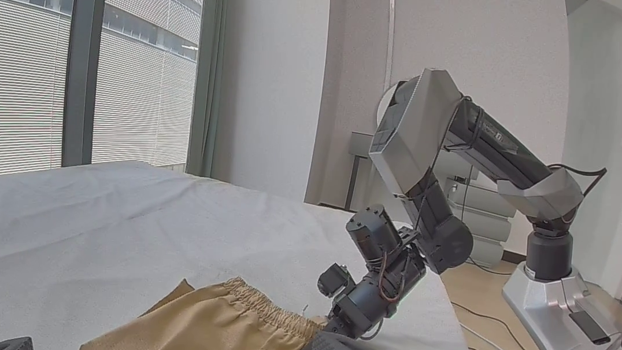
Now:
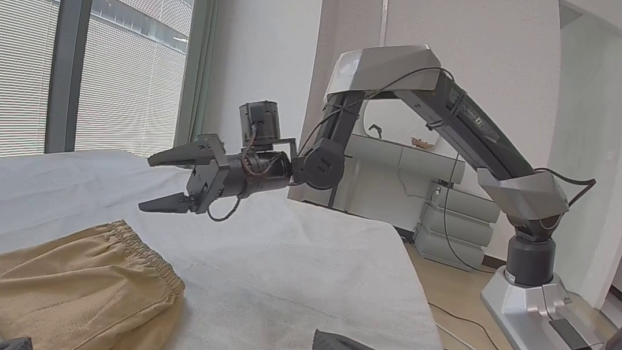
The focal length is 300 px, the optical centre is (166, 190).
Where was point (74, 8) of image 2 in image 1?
[86, 23]
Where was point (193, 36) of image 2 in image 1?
[203, 44]
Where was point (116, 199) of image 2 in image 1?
[138, 210]
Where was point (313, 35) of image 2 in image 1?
[322, 37]
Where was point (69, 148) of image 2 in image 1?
[86, 160]
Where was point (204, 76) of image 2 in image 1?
[216, 84]
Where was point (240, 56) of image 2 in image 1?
[251, 62]
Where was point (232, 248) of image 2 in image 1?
[256, 256]
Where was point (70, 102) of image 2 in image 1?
[86, 115]
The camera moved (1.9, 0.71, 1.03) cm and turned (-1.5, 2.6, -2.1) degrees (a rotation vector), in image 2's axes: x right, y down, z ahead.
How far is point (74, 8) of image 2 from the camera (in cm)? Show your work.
Same point in image 1: (86, 23)
Lens distortion: too large to triangulate
Depth ≈ 129.9 cm
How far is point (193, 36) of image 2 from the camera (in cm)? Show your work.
Same point in image 1: (203, 44)
Lens distortion: too large to triangulate
Depth ≈ 195.4 cm
